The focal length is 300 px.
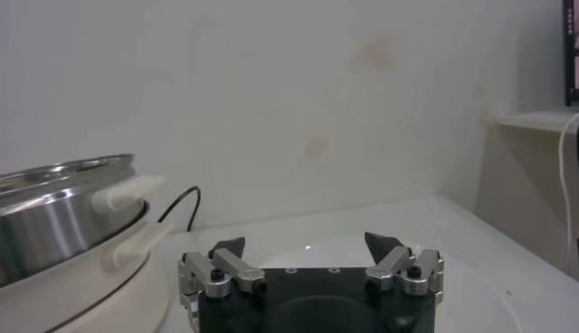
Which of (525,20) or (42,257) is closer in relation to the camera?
(42,257)

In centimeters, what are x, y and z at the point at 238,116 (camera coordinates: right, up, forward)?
(-11.3, 11.8, 63.1)

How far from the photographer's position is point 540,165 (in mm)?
656

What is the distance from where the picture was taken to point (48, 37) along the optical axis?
59.6cm

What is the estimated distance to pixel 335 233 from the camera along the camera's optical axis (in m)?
0.57

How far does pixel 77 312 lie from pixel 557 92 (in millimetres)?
889

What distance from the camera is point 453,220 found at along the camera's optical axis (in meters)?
0.55

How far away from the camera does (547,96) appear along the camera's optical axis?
62.2 cm

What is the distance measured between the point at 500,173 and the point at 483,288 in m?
0.44

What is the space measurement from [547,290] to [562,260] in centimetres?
48.7

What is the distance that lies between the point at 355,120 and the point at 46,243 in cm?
54.2

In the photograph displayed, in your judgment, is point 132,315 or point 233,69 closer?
point 132,315

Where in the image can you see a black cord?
(197, 204)

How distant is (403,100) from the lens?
0.62 meters

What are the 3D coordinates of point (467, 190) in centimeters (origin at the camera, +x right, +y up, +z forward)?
(39.9, -4.2, 67.3)

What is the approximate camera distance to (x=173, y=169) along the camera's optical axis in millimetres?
661

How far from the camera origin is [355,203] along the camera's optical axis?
67.8 centimetres
